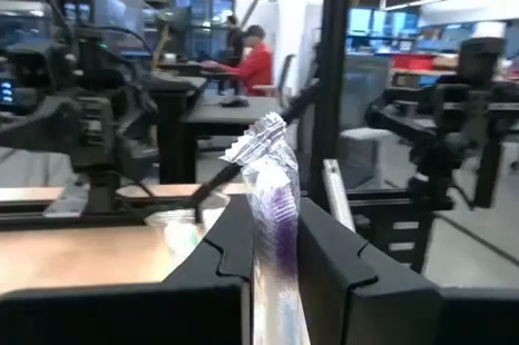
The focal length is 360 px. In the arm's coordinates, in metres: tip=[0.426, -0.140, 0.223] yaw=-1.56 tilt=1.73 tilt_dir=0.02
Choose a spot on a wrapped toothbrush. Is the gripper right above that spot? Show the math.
Wrapped toothbrush: at (272, 195)
Where the gripper would land: (275, 210)
Error right in the image ~ -0.001 m
Error up in the image ~ -0.005 m, after correcting for the viewing angle (in raw pixels, the point is above the landing spot)
Image right, in the arm's axes = (cos(yaw), sin(yaw)) = (cos(-1.56), sin(-1.56)) = (0.011, -1.000)
Image up, in the arm's axes = (-sin(yaw), cos(yaw)) = (1.000, 0.011)
Move = error right * image right + error up * image up = -0.001 * (0.011, -1.000) + (-0.005) * (1.000, 0.011) = (-0.005, 0.001) m
Goal = tip + move = (0.426, -0.140) + (-0.005, 0.001) = (0.421, -0.139) m
Length of the move = sqrt((-0.005)**2 + 0.001**2) = 0.005 m
Lined up (within 0.02 m)? 0.005 < 0.02, so yes
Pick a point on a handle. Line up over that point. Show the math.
Handle: at (275, 236)
Where the gripper would land: (275, 210)
Error right in the image ~ -0.001 m
Error up in the image ~ -0.015 m
Image right, in the arm's axes = (cos(yaw), sin(yaw)) = (cos(-1.56), sin(-1.56)) = (0.011, -1.000)
Image up, in the arm's axes = (-sin(yaw), cos(yaw)) = (1.000, 0.011)
Move = error right * image right + error up * image up = -0.001 * (0.011, -1.000) + (-0.015) * (1.000, 0.011) = (-0.015, 0.001) m
Goal = tip + move = (0.426, -0.140) + (-0.015, 0.001) = (0.411, -0.139) m
Length of the move = sqrt((-0.015)**2 + 0.001**2) = 0.015 m
Lined up already (within 0.02 m)? 0.015 < 0.02, so yes
